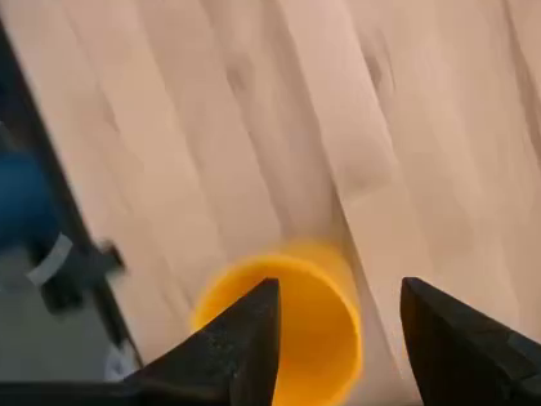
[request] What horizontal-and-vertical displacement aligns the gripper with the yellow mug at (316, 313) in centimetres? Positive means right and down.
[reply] (-0.5, 11.0)
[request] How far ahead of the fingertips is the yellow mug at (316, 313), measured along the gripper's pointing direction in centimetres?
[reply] 15.7
